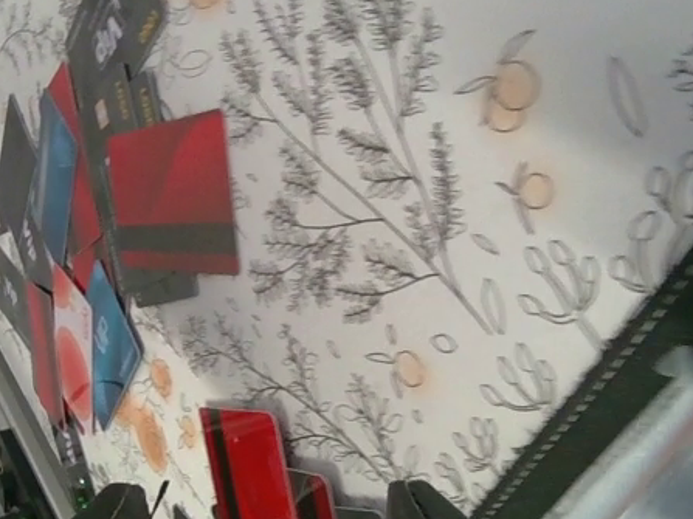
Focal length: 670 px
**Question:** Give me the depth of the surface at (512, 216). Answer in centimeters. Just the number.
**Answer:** 13.8

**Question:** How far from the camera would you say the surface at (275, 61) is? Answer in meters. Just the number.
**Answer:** 0.186

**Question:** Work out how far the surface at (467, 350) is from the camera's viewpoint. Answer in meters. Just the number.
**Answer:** 0.151

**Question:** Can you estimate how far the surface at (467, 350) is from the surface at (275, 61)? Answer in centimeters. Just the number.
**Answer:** 9.6

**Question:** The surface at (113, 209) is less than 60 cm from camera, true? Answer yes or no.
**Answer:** yes

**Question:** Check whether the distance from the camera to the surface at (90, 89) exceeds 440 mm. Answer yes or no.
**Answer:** no

